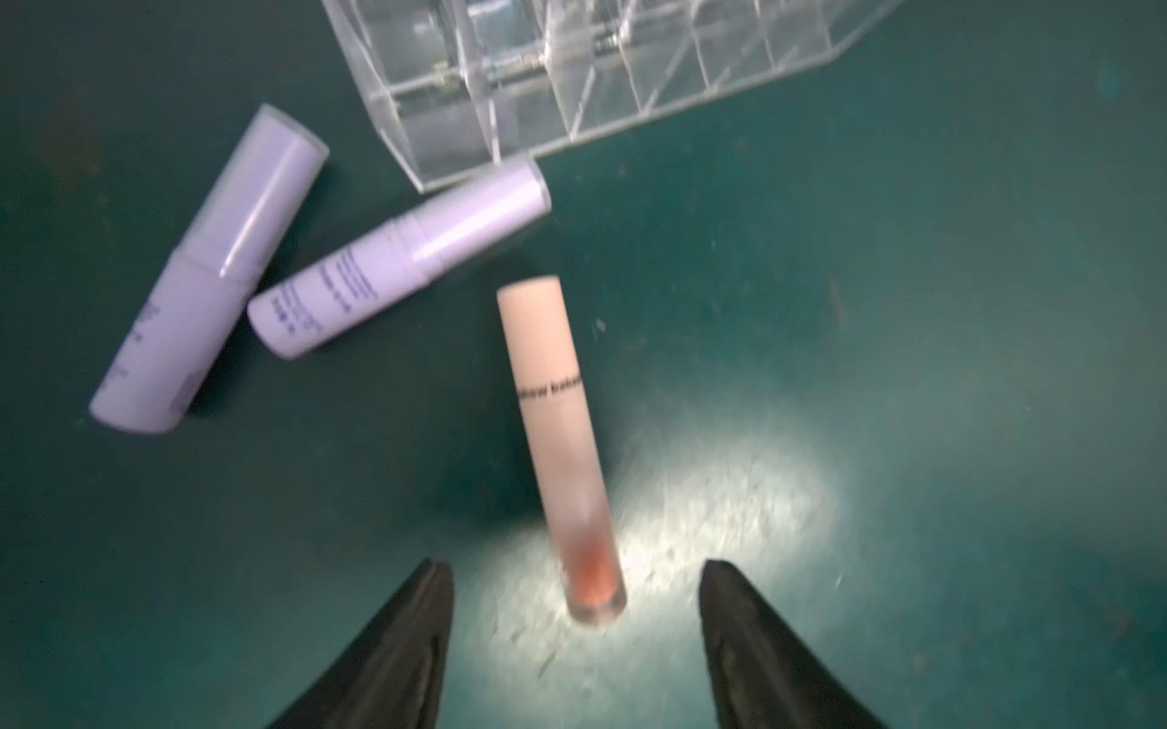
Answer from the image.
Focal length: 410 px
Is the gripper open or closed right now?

Open

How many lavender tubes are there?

There are two lavender tubes.

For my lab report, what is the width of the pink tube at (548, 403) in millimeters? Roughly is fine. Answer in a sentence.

The physical width of the pink tube at (548, 403) comes out to 18 mm.

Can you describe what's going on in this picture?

Several slim, capped cosmetic-looking tubes lie on a dark green surface, near a clear plastic holder divided into compartments. Two dark gripper fingertips reach in from the bottom edge, on either side of the lower end of a pale peach tube.

